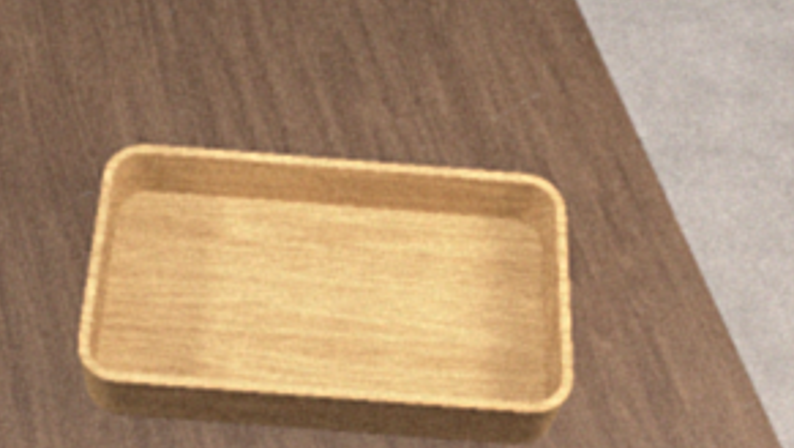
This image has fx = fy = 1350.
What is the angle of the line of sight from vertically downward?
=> 31°
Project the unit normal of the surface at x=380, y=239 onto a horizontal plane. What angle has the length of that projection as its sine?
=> 0°
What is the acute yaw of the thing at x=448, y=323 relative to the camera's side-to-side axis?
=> 1°
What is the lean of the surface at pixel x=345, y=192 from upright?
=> 1°
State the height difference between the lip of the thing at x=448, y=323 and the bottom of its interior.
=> 5.4 centimetres
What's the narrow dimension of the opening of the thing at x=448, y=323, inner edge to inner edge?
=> 18.0 centimetres
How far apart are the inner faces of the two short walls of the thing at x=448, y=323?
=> 32.9 centimetres
